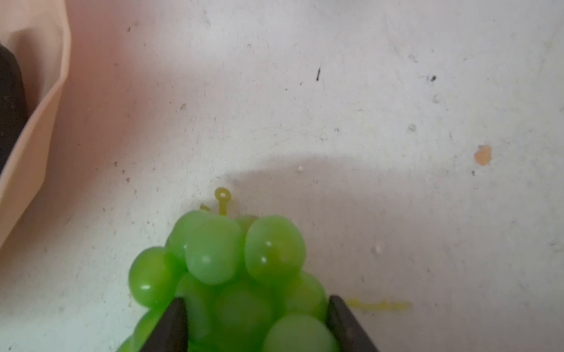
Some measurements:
<question>In terms of depth, which comes first from the camera: the surface at <118, 39> or the surface at <453, 77>? Tell me briefly.</question>
<answer>The closer one is the surface at <453, 77>.</answer>
<question>Is the surface at <323, 77> nearer the camera than the surface at <465, 319>, or is it the reverse? Tell me briefly.</question>
<answer>The surface at <465, 319> is closer.</answer>
<question>Need depth of the surface at <487, 60> from the camera. No need to be exact. Tell me briefly.</question>
<answer>Close to 139 mm.</answer>
<question>Does the surface at <520, 250> or the surface at <124, 103> sit farther from the camera? Tell me briefly.</question>
<answer>My answer is the surface at <124, 103>.</answer>
<question>The surface at <124, 103> and the surface at <323, 77>: distance? No need to be exact. Tell me briefly.</question>
<answer>Just about 103 mm.</answer>
<question>Estimate the true distance between the surface at <520, 250> and the surface at <465, 319>. No need to be exact. Tell me briefly.</question>
<answer>Somewhere around 30 mm.</answer>
<question>how far apart the surface at <118, 39> and the surface at <487, 60>
No need to be exact. Tell me briefly.</question>
<answer>Around 185 mm, point to point.</answer>
